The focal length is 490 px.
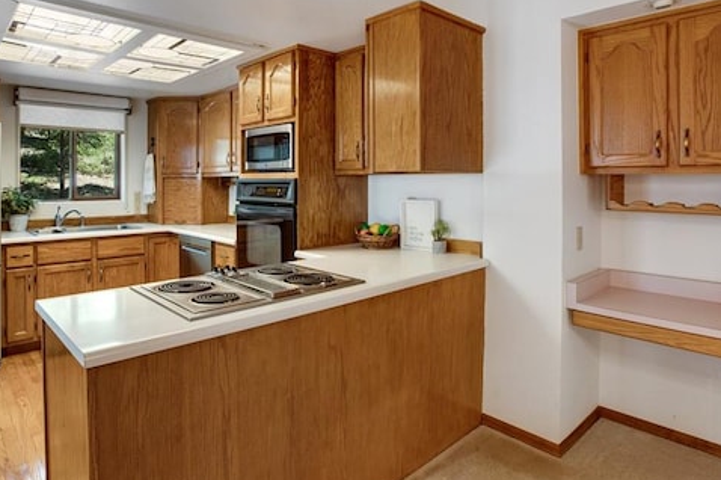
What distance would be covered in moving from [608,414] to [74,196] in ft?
15.7

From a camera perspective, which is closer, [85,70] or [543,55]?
[543,55]

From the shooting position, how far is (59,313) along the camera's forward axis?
162cm

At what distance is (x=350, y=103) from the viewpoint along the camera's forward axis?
3.08m

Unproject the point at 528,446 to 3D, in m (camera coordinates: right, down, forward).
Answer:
(0.87, 1.07, 2.63)

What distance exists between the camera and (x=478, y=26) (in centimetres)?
260

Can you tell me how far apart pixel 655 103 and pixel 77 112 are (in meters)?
4.67

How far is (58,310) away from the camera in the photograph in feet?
5.44

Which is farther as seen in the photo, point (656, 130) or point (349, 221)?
point (349, 221)

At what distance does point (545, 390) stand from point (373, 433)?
0.99 m

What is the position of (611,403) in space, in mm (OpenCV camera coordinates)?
(1435, 932, 2900)

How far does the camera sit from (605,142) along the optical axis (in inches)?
98.1

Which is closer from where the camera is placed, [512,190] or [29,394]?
[512,190]

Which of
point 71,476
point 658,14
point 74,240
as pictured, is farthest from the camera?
point 74,240

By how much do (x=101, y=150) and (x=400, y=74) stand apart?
12.2ft

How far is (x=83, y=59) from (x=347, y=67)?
1854 mm

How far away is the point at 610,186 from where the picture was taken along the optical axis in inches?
107

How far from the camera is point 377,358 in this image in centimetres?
215

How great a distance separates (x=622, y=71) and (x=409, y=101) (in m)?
1.06

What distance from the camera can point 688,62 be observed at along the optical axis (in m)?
2.22

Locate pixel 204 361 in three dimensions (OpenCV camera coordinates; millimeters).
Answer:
(-489, 377, 1530)

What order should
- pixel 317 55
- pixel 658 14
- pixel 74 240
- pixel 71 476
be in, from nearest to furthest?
pixel 71 476
pixel 658 14
pixel 317 55
pixel 74 240

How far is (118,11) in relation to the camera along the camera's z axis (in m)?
2.32
